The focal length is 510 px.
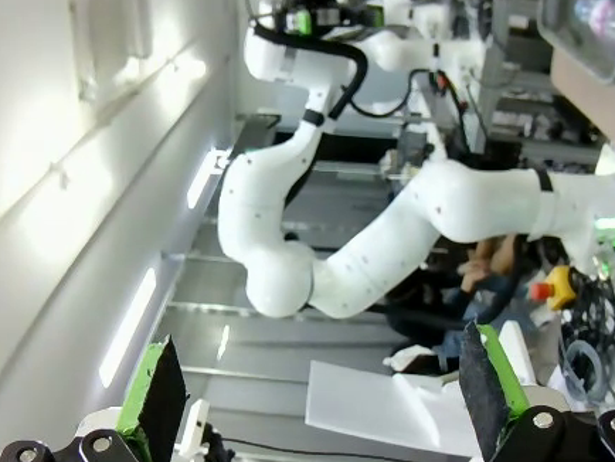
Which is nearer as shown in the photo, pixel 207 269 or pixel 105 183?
pixel 105 183

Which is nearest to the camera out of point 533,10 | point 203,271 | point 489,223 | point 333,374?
point 489,223

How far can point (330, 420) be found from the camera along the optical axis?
3.073ft

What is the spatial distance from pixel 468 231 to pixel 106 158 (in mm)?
2608

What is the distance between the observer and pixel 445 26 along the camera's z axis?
7.155ft

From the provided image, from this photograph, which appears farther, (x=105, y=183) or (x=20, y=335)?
(x=105, y=183)

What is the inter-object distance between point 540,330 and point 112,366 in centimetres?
256.0

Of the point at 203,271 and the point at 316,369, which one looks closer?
the point at 316,369

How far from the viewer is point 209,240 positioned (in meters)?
4.573

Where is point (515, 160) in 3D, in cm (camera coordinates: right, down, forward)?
(84.7, -28.0, 199.0)

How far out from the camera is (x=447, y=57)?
182.2 cm

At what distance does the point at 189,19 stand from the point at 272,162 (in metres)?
3.804

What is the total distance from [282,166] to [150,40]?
9.719ft

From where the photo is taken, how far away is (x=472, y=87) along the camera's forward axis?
184.3cm

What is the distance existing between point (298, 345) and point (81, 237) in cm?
186.2

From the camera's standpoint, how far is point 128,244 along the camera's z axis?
3.329 metres

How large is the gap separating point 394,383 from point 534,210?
2.127 ft

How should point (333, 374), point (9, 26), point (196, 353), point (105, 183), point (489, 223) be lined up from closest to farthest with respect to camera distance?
1. point (489, 223)
2. point (333, 374)
3. point (9, 26)
4. point (105, 183)
5. point (196, 353)

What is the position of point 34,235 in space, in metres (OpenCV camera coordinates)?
(-1.266, 0.031, 2.190)

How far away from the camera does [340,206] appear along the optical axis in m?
5.046

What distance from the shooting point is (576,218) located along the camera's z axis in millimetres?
810

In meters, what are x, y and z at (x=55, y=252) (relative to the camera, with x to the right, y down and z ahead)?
(-1.244, 0.116, 2.370)

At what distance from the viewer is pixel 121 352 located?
122.25 inches
